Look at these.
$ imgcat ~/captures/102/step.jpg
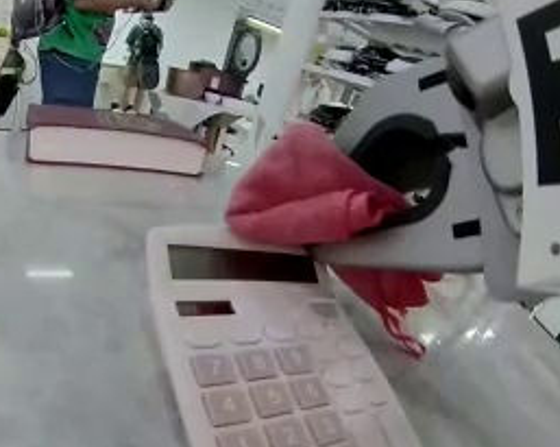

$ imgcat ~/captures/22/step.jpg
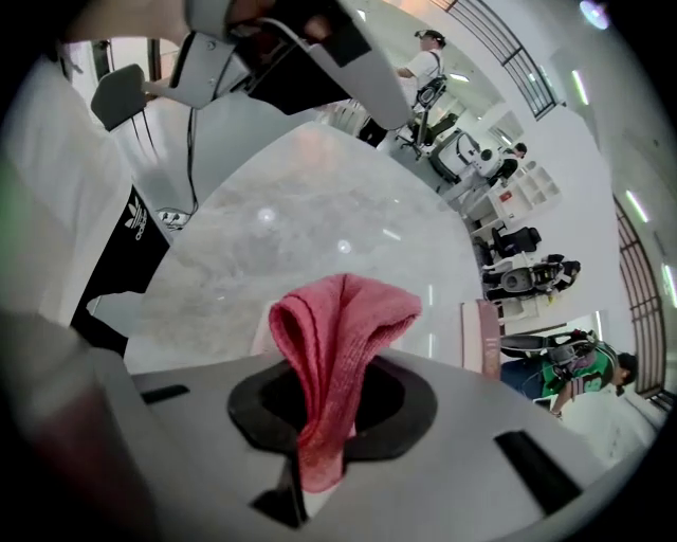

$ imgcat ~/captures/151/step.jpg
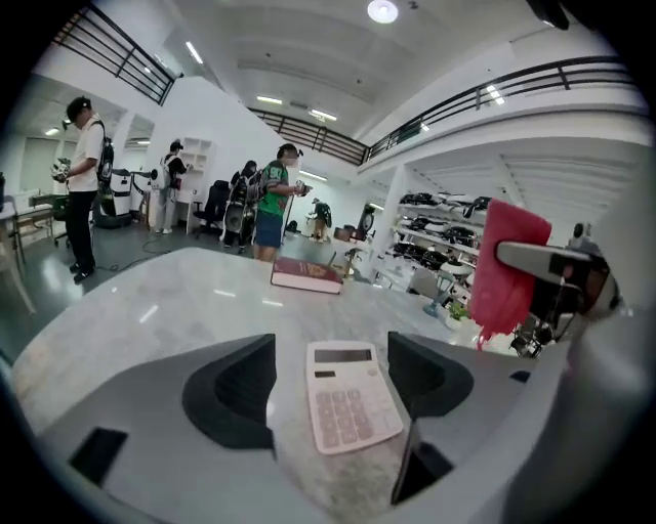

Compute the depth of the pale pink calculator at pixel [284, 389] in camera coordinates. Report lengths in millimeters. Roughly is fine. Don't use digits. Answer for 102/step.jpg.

one hundred thirty-one millimetres

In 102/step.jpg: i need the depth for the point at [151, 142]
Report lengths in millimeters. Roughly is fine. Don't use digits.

three hundred eighty millimetres

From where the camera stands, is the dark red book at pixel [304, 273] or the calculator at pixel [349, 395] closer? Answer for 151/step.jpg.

the calculator

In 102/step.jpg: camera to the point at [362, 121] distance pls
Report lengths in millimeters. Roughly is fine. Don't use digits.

one hundred eighty millimetres

